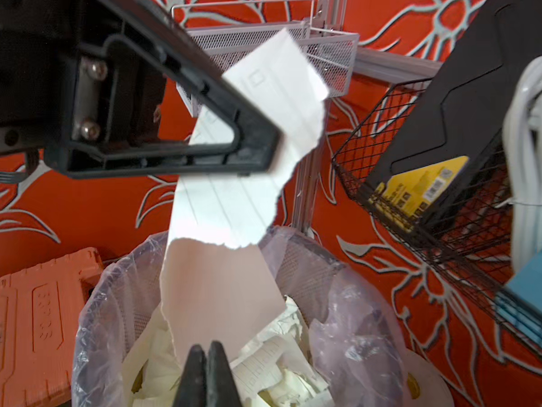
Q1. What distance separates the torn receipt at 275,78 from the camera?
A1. I'd say 106mm.

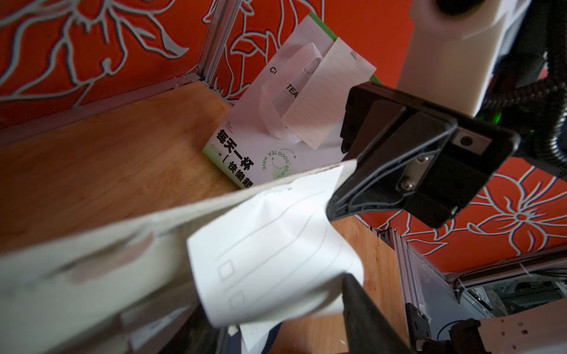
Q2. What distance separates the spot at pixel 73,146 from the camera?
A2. I'd say 264mm.

